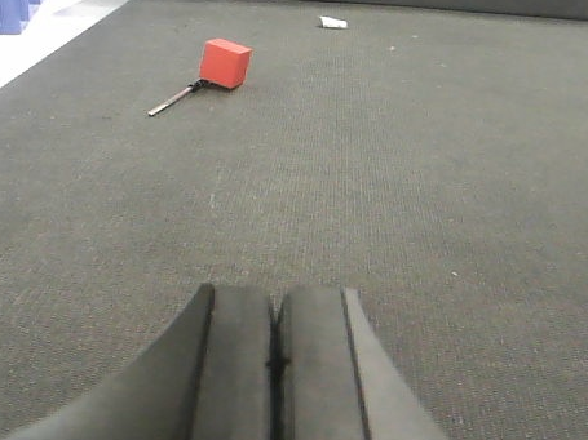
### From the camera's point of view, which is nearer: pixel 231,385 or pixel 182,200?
pixel 231,385

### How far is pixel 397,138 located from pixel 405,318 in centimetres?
23.5

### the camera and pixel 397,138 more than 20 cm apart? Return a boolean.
true

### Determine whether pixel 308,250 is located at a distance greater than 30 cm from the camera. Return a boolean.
true

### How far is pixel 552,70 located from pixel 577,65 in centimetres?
4.5

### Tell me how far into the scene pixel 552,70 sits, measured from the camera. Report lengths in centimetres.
73.4

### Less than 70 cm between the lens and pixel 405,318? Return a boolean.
true

